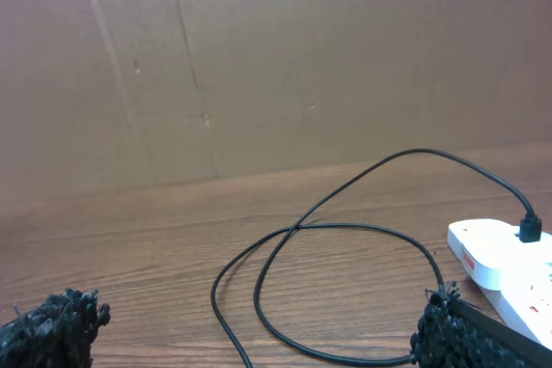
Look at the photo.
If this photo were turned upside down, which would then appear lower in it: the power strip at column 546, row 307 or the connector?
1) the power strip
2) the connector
2

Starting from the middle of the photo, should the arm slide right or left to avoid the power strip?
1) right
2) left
2

